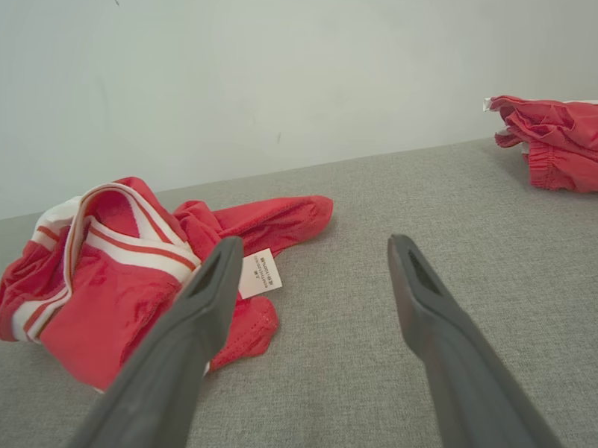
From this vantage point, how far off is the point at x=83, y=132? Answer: It's about 67.3 centimeters away.
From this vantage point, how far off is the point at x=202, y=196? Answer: It's about 44.7 centimeters away.
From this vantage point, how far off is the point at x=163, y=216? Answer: It's about 22.4 centimeters away.
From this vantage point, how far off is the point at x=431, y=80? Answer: It's about 56.4 centimeters away.
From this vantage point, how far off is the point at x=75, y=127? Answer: It's about 67.1 centimeters away.
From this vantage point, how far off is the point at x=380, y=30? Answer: It's about 54.2 centimeters away.
